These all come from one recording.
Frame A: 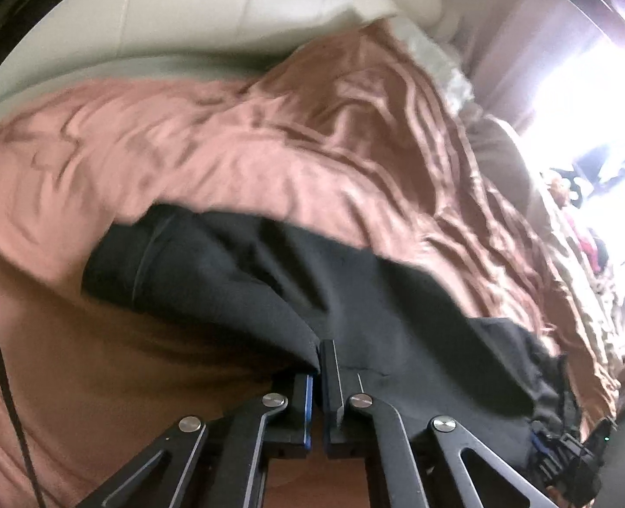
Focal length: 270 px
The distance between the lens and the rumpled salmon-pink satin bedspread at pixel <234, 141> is 26.5 centimetres.
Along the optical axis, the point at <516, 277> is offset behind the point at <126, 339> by 35.7 centimetres.
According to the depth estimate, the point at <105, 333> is 10.6 centimetres from the camera.
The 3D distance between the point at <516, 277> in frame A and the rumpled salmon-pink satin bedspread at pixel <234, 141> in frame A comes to 59.9 centimetres.
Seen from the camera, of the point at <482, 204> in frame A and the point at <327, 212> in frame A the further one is the point at <482, 204> in frame A.
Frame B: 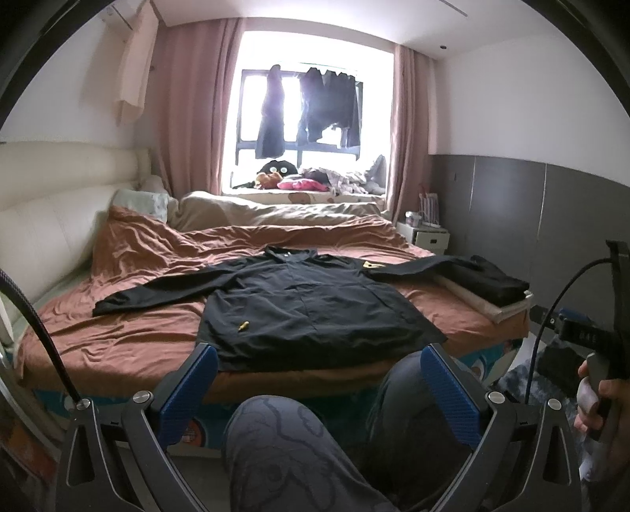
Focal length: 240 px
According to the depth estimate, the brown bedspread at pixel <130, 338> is 41.9 centimetres from the camera.
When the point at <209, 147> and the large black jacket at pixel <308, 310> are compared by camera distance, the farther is the point at <209, 147>.
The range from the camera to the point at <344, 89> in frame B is 213.3 centimetres.
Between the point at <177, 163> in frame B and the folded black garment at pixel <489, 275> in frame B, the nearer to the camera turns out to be the folded black garment at pixel <489, 275> in frame B.
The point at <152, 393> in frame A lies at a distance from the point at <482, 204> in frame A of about 60.3 centimetres.
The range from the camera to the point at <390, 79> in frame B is 195.6 centimetres.
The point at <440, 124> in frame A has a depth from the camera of 48.2 centimetres.
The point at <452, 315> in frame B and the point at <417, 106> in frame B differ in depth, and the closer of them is the point at <452, 315> in frame B.
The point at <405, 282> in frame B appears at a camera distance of 81.7 centimetres.
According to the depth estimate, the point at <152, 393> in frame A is 10.1 centimetres from the camera.
